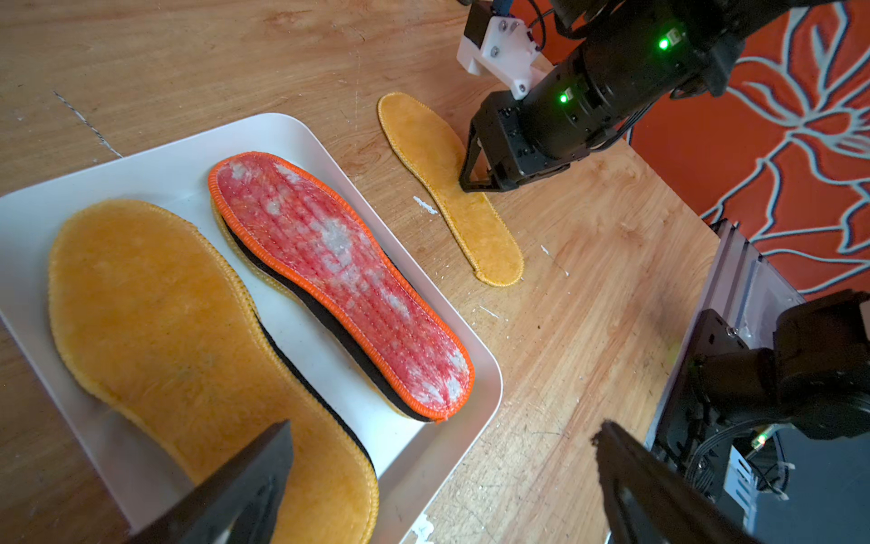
- How far should the jaws open to grab the mottled red-white insole seen at (338, 283)? Report lengths in inches.
- The mottled red-white insole seen at (338, 283): about 2.5 in.
- Can you estimate how long the mottled red-white insole seen at (338, 283) is? Report lengths in inches.
- I'd say 9.3 in.
- Give the depth of the amber insole seen at (155, 320) relative to the camera. Report lengths in inches.
- About 6.5 in.
